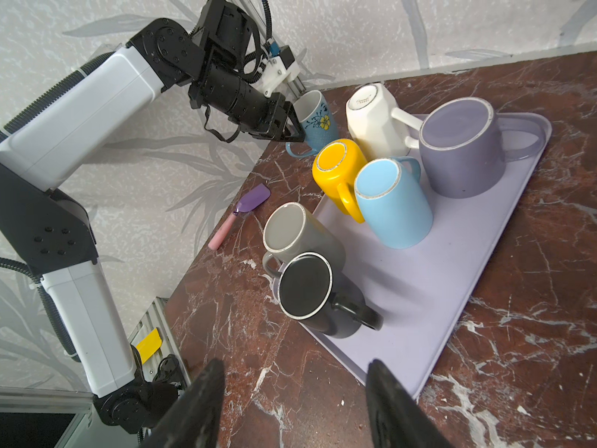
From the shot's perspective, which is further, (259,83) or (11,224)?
(259,83)

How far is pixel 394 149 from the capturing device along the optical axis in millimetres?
411

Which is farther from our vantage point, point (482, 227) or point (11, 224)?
point (482, 227)

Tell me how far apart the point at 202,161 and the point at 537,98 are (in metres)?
0.685

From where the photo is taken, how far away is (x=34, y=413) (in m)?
0.577

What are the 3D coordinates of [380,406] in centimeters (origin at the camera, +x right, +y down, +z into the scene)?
(2.5, 5.2, 7.7)

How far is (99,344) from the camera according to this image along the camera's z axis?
33.2 cm

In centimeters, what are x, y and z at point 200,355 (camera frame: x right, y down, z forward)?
(-19.8, 24.9, 50.0)

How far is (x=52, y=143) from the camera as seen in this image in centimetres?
26.1

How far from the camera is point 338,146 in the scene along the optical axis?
1.267ft

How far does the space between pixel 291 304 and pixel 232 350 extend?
228mm

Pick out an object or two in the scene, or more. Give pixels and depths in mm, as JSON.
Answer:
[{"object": "purple spatula", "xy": [248, 204], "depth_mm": 618}, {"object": "tray", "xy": [446, 291], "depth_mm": 305}, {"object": "blue flowered mug", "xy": [317, 120], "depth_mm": 478}]

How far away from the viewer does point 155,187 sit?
0.641 m

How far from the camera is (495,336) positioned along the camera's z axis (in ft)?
0.864

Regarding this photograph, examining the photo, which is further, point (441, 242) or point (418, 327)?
point (441, 242)

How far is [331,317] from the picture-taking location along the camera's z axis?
0.979 feet

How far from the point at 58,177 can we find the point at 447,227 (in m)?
0.470

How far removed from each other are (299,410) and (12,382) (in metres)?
0.707
